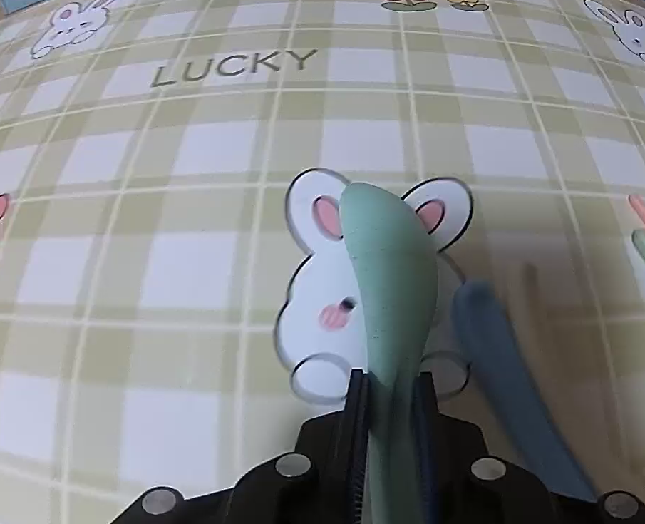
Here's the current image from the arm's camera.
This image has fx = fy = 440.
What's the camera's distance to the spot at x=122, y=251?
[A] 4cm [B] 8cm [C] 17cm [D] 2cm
C
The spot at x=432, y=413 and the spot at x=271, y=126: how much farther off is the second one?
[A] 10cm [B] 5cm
A
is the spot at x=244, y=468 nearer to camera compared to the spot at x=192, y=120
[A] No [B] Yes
B
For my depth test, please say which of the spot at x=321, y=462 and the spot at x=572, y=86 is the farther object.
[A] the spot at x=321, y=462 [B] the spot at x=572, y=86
B
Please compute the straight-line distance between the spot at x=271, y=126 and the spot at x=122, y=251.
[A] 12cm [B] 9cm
B
